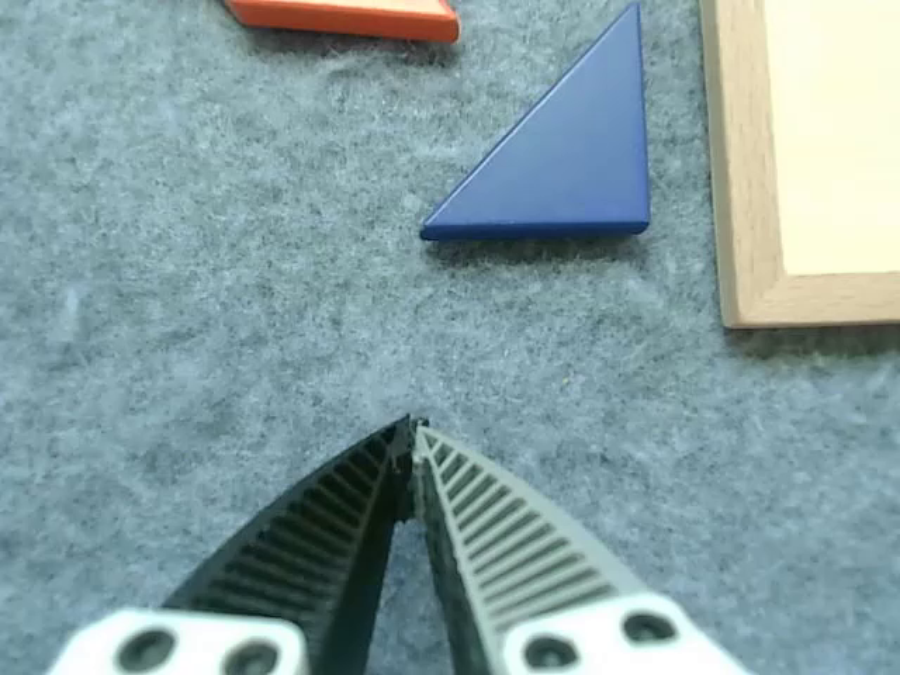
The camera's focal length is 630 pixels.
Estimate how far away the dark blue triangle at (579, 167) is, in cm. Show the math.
Actual span ~ 3.4 cm
Opposite edges: (525, 116), (644, 229)
Span in the image = sqrt((644 - 525)**2 + (229 - 116)**2) = 164 px
Depth = focal length * actual span / span in the image = 630 * 3.4 / 164 = 13.1 cm
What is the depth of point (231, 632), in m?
0.071
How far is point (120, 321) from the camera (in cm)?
14.1
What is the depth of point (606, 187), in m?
0.128
